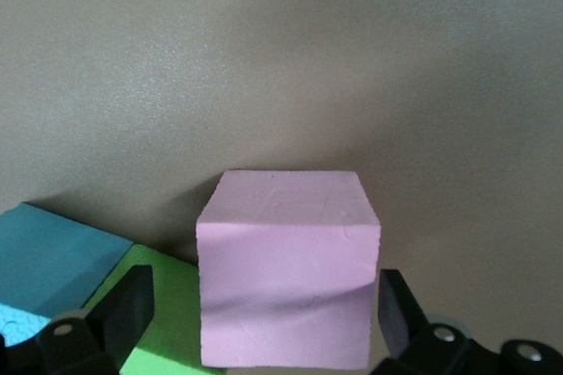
Determine the lateral and vertical displacement of the end effector required to align it with the green block at <168, 326> in the gripper frame. (Unit: centimetres) Don't use digits. -> Left: four centimetres / down: one centimetre
the depth at the green block at <168, 326>? (Unit: centimetres) Don't use digits. -> Sixteen centimetres
Are my finger tips less than 20 centimetres off from the sky-blue block at <31, 263>? Reply YES or NO. -> YES
I want to touch the pink block at <287, 282>. How should I move, in my own frame? (Unit: centimetres) Don't use digits. -> Right: one centimetre / up: two centimetres / back: three centimetres
